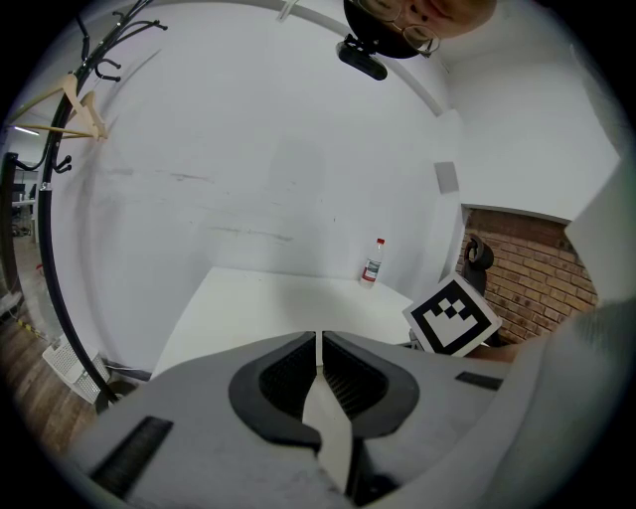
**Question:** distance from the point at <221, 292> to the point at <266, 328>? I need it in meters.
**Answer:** Somewhere around 0.166 m.

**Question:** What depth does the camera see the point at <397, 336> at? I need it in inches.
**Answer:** It's 13.7 in away.

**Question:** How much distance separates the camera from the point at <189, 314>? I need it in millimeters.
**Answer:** The point at <189, 314> sits about 230 mm away.

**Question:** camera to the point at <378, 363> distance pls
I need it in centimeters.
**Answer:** About 6.0 cm.

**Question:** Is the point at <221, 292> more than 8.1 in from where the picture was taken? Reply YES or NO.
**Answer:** YES

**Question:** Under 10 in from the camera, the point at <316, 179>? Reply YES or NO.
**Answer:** NO

